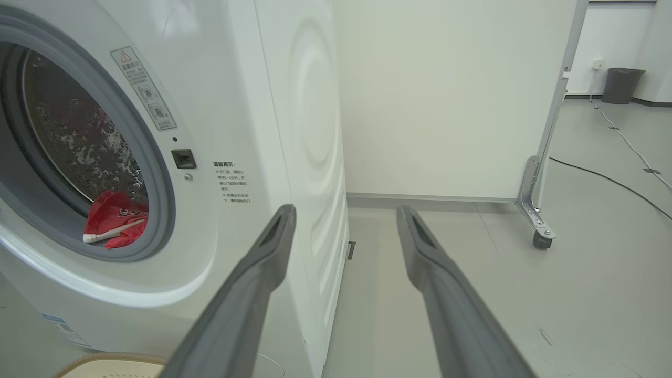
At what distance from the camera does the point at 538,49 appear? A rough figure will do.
Its depth is about 66 centimetres.

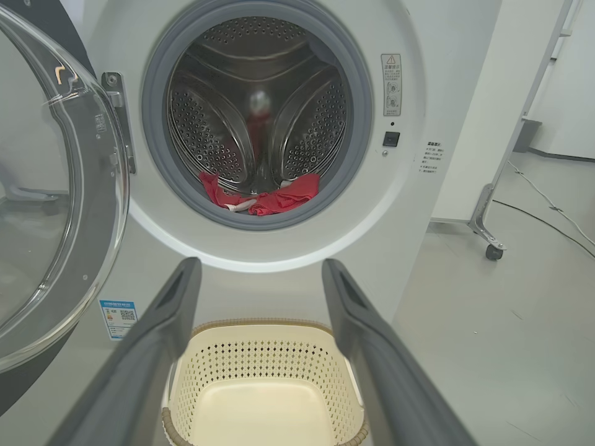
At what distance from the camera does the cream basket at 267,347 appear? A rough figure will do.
Its depth is about 56 centimetres.

